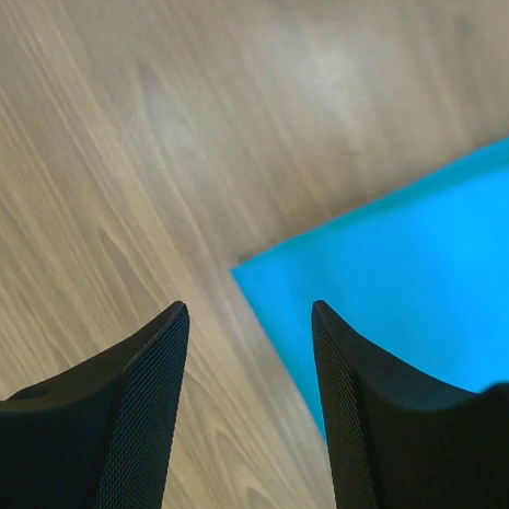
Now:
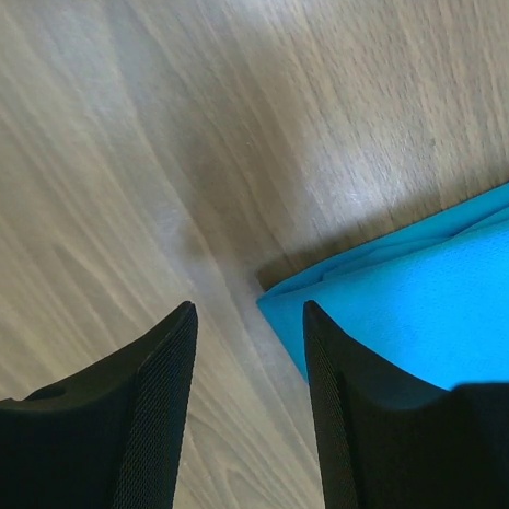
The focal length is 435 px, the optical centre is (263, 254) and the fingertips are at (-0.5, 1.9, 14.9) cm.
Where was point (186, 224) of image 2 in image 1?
[186, 216]
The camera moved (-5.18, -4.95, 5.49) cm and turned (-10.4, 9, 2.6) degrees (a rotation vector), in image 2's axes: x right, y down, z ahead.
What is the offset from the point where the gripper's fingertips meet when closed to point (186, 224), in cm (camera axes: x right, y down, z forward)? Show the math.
Same point in image 1: (186, 216)
Lens distortion: small
Corrected for the turn = (186, 216) rotated by (10.4, -9, -2.6) degrees = (105, 136)
Parallax in y = 136 - 224 = -88 px
Pixels from centre = 136 - 254 = -118 px
Depth = (focal length * move down - pixels from centre * move ahead) / parallax = (435 * (-4.95) - (-118) * 5.49) / (-88) = (-2153.25 - (-647.82)) / (-88) = -1505.43 / (-88) = 17.1 cm
Right of the camera = (x - centre x) * depth / focal length = (186 - 263) * 17.1 / 435 = -3.0 cm
Down from the camera = (y - centre y) * depth / focal length = (224 - 254) * 17.1 / 435 = -1.2 cm
From the fingertips = (right, down, depth) - fingertips = (-3.0, -1.2, 17.1) - (-0.5, 1.9, 14.9) = (-2.5, -3.1, 2.2) cm
If I closed now, would that point be between the fingertips? no
